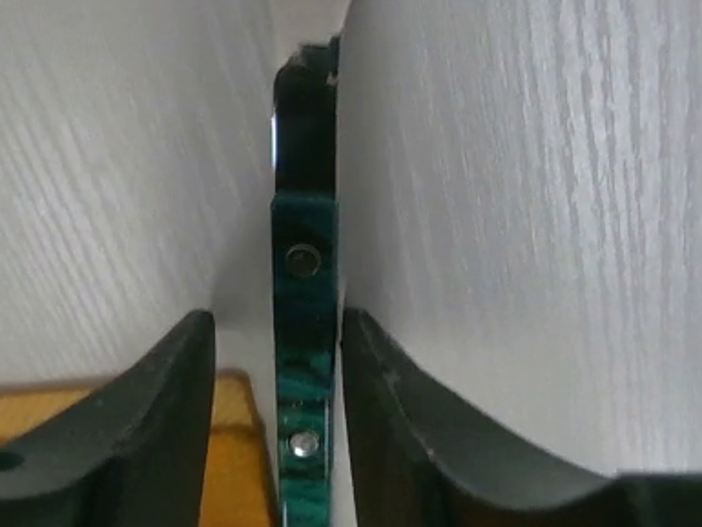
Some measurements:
<question>Please tell me the depth of the spot at pixel [409, 256] as seen from the camera. Round it.</question>
<answer>6 inches</answer>
<question>Estimate how far the spot at pixel [691, 72] lies from the fork near [305, 270] in the physical scene. Round it.</question>
<answer>3 inches</answer>
<question>Calculate the distance from the spot at pixel [57, 267] to the spot at pixel [283, 179]. Round it.</question>
<answer>2 inches</answer>
<question>In the actual world, the spot at pixel [139, 526] is how far from the spot at pixel [675, 117]? Round it.</question>
<answer>4 inches</answer>
